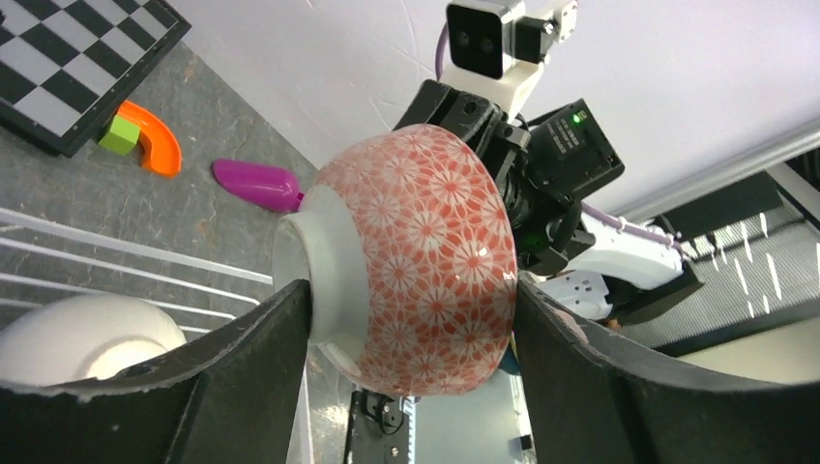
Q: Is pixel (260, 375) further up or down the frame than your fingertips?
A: down
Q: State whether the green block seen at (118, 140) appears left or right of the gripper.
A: left
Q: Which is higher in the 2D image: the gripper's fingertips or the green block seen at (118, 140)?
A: the green block seen at (118, 140)
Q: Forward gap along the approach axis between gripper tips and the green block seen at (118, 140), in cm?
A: 25.1
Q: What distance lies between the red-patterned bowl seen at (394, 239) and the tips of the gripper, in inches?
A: 1.1
